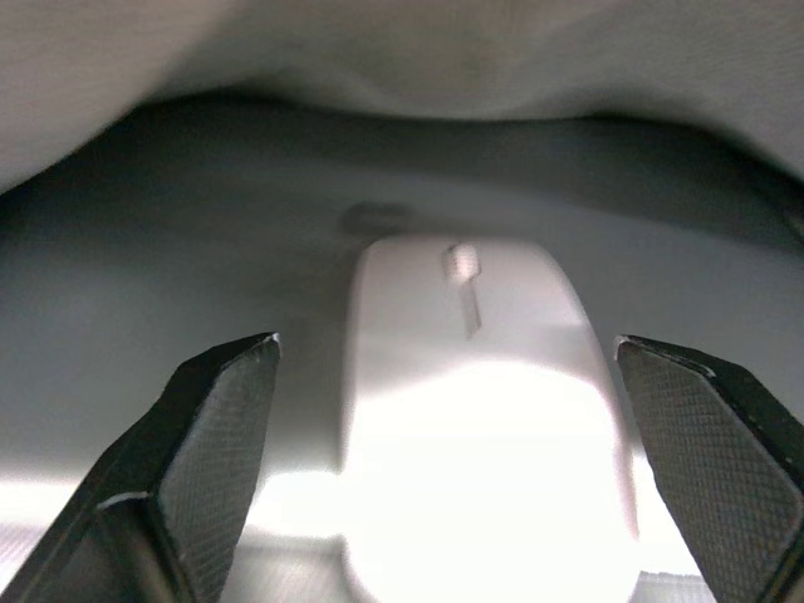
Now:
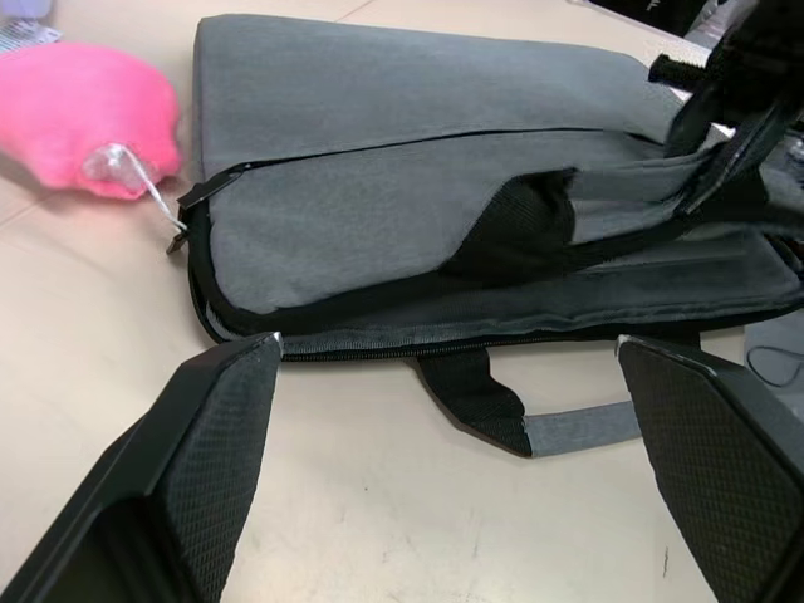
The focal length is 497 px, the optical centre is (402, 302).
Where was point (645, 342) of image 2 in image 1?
on the gripper
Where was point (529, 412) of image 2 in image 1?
out of view
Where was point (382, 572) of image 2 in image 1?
out of view
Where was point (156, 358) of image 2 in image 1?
out of view
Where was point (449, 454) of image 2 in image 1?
out of view
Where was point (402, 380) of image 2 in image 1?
out of view
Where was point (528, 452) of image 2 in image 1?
out of view
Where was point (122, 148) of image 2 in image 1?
out of view
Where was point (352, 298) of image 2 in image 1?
out of view
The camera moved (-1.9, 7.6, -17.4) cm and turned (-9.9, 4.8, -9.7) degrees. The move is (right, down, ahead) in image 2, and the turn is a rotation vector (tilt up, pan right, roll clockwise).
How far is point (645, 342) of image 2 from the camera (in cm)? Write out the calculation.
Match in image 1: it moves with the camera, so can't triangulate
Depth ≈ 9.1 cm
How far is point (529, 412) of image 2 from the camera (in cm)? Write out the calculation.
Match in image 1: out of view, so can't triangulate
Depth ≈ 21.4 cm
